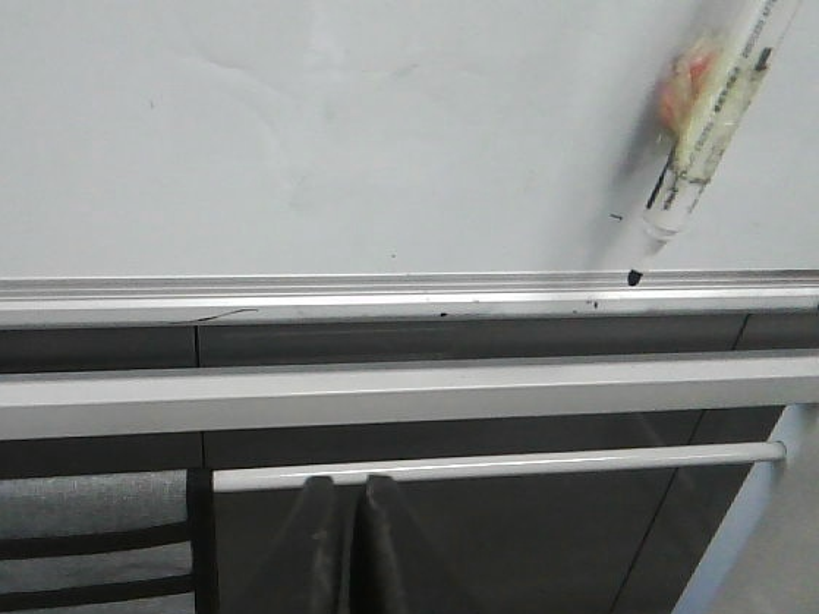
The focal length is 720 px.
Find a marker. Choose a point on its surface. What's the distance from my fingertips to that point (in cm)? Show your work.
Where the fingertips would meet: at (348, 528), depth: about 11.6 cm
Marker: at (709, 91), depth: about 23.4 cm
Ahead = object depth - fingertip depth = 23.4 - 11.6 = 11.8 cm
Right of the fingertips: about 11.5 cm
Down from the fingertips: about -10.7 cm
Total distance = sqrt(ahead^2 + right^2 + down^2) = sqrt(11.8^2 + 11.5^2 + (-10.7)^2) = 19.6 cm
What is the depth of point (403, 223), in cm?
26.5
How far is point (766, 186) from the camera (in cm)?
28.0
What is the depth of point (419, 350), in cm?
31.2
